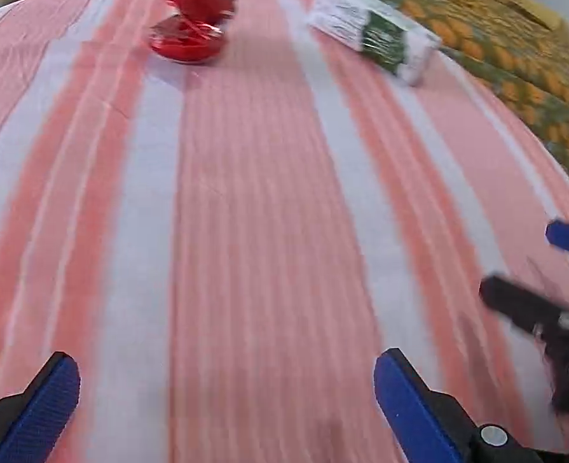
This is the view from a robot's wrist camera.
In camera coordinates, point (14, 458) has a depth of 2 in.
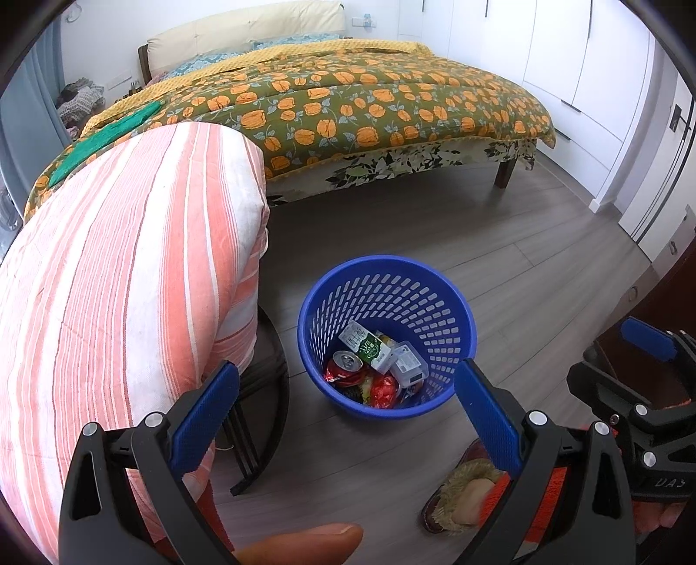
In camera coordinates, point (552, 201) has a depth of 40 in.
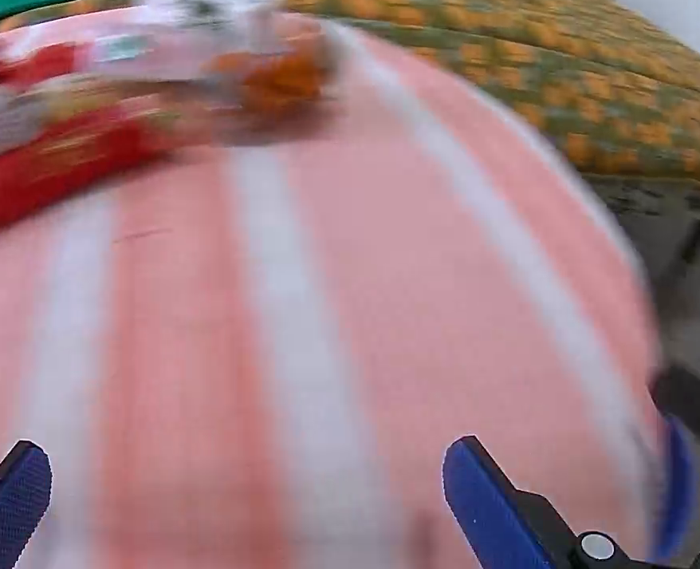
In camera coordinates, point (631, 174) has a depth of 26 in.
